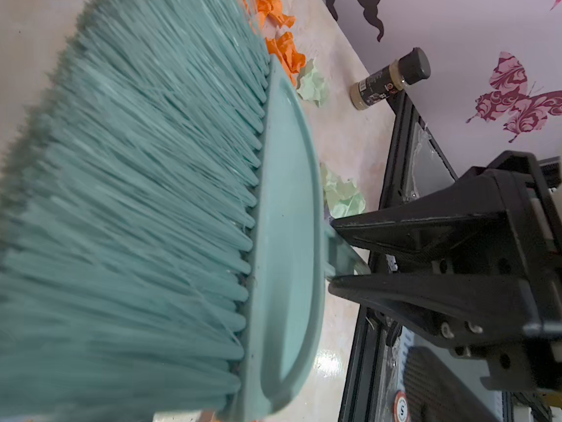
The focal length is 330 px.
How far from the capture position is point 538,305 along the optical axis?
0.442 feet

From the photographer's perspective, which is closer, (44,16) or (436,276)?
(436,276)

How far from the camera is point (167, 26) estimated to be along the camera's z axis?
7.9 centimetres

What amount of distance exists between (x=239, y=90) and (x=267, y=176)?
28 mm

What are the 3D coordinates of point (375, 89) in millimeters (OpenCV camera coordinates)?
(133, -161, 451)

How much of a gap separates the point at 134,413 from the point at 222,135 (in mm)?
65

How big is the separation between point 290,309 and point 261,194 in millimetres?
39

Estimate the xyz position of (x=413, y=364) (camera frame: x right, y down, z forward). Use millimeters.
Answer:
(37, 40, 96)

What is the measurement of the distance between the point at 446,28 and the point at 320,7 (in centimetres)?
21.6

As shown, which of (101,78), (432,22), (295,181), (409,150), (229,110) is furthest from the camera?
(409,150)

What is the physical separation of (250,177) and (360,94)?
0.413 metres

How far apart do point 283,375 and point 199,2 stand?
11.0cm

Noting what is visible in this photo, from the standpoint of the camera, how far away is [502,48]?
1.670 feet

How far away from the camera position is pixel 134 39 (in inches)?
2.77

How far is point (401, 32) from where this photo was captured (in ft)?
1.778

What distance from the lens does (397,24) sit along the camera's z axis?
0.533 meters

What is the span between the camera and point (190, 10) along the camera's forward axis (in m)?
0.089

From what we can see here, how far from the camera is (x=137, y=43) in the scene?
70 millimetres

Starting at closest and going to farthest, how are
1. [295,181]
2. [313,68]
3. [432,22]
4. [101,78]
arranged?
[101,78] < [295,181] < [313,68] < [432,22]

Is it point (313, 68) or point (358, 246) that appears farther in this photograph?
point (313, 68)

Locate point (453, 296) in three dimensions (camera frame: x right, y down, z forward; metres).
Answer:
(0.072, 0.033, 0.142)

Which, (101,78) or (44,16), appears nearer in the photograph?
(101,78)

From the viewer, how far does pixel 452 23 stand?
503 mm
